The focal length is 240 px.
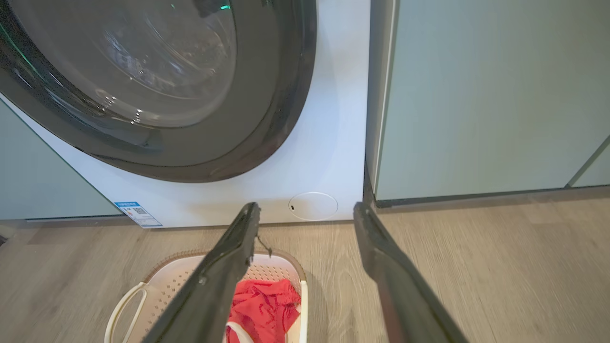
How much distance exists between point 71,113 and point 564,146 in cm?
87.3

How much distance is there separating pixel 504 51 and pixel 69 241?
1159 mm

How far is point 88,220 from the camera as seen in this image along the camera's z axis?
761mm

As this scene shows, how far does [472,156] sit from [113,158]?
66.0cm

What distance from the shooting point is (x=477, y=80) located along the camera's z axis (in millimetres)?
338

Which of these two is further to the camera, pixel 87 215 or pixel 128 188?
pixel 87 215

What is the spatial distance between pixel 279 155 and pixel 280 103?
0.132m

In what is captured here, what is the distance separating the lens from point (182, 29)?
0.998 feet

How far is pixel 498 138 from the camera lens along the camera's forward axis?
0.411m

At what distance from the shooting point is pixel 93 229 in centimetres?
72.9

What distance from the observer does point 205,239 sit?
2.064 feet

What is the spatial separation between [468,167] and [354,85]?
12.12 inches

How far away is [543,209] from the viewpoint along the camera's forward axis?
548 mm

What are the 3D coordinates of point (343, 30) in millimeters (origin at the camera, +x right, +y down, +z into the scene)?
(50, -171, 285)

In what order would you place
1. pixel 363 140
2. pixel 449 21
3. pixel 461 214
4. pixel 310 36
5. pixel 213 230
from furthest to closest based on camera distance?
pixel 213 230
pixel 461 214
pixel 363 140
pixel 449 21
pixel 310 36

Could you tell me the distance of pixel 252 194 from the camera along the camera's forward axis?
0.511 m

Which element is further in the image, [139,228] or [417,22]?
[139,228]

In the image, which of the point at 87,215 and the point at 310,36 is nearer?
the point at 310,36

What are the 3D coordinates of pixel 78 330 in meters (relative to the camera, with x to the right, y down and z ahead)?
(-0.515, 0.370, 0.504)

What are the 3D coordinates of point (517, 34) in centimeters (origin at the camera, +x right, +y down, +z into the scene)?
(28.2, -17.9, 29.3)

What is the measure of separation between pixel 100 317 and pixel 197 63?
618 mm

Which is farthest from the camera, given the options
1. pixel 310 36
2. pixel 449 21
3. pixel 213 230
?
pixel 213 230

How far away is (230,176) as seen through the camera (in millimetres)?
410
